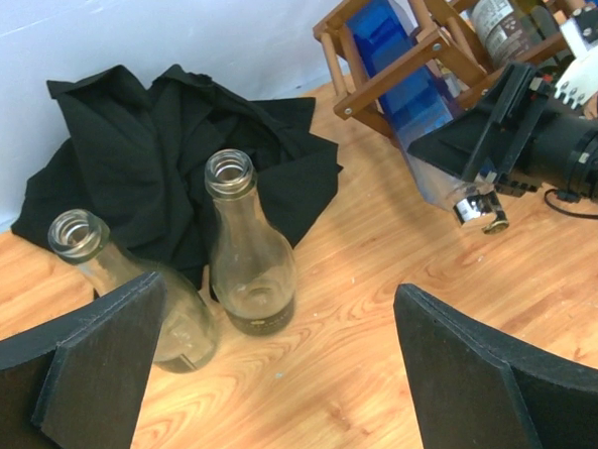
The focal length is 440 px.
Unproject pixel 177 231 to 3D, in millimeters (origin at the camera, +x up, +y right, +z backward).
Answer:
(-8, -143, -507)

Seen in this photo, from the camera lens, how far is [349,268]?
55.3 cm

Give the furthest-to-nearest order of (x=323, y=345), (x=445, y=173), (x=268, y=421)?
(x=323, y=345) > (x=268, y=421) > (x=445, y=173)

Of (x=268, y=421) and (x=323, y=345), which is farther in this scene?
(x=323, y=345)

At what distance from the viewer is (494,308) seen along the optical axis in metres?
0.531

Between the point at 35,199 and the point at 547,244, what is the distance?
646 mm

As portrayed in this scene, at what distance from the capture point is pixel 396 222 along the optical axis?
58.3 cm

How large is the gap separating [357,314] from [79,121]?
0.373 m

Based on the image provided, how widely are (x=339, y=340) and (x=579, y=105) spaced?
1.092 ft

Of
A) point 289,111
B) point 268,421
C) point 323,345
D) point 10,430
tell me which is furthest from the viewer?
point 289,111

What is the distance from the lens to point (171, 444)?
459 mm

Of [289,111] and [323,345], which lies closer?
[323,345]

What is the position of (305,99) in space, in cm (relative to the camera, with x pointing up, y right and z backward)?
(18.8, 0.8, -65.9)

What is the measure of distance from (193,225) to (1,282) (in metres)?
0.264

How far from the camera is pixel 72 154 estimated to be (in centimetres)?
50.9

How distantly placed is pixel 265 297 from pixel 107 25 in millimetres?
331

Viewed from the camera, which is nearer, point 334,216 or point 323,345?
point 323,345

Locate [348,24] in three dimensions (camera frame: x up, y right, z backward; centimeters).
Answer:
(22.2, 5.4, -48.9)

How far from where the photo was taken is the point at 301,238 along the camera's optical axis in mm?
531

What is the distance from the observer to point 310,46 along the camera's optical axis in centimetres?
64.4

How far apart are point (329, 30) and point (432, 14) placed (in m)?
0.113

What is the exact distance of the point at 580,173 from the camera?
33.6 cm

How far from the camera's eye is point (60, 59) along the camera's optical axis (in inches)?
17.80
